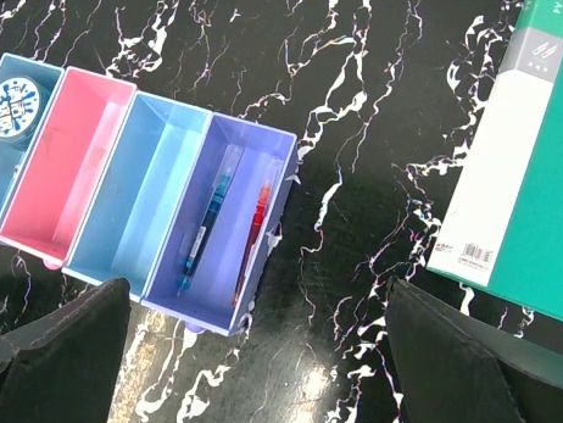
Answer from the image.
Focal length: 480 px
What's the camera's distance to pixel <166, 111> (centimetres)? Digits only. 43.5
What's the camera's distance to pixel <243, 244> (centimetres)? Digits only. 44.0
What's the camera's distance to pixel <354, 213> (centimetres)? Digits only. 43.8
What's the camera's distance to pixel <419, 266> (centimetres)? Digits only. 42.1
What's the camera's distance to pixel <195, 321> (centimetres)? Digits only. 35.9
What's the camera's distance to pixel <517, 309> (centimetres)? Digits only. 40.3
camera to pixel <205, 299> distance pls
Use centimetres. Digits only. 43.4
